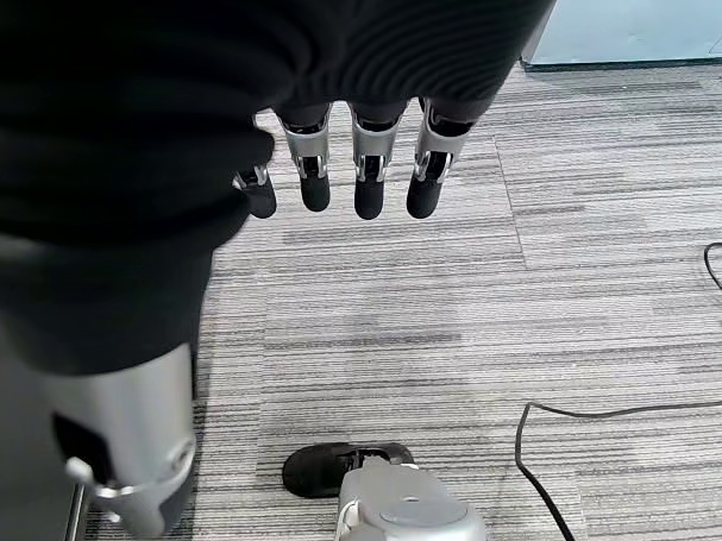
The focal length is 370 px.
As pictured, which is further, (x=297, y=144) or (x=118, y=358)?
(x=297, y=144)

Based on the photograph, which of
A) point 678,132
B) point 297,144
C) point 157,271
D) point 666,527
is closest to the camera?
point 157,271

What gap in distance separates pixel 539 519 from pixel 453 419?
6.40 inches

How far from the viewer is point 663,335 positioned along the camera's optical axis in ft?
2.053

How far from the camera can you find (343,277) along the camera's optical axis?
677 millimetres

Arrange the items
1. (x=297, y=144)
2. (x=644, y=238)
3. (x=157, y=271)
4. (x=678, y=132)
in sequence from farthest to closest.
1. (x=678, y=132)
2. (x=644, y=238)
3. (x=297, y=144)
4. (x=157, y=271)

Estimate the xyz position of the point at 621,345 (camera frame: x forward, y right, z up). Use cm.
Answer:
(61.9, 40.8, -11.9)

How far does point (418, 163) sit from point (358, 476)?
1.041 ft

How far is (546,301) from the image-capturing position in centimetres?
65.1

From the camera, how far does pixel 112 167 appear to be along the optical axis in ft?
0.157

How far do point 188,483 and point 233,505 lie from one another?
0.560 meters

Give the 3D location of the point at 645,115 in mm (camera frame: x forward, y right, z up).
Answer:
(822, 580, 316)

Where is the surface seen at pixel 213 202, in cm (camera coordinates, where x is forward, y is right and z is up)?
(6.3, -2.5, 1.1)

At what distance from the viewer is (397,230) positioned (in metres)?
0.717

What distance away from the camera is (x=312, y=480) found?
53.1 cm

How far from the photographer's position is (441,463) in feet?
1.801

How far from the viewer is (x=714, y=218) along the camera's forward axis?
719 mm

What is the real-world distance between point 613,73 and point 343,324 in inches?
32.02

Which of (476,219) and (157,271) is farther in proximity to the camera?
(476,219)

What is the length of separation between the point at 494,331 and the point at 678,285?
1.054 ft

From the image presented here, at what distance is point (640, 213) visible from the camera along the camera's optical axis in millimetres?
724

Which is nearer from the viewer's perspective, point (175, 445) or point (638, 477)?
point (175, 445)

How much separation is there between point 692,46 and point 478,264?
0.628 m
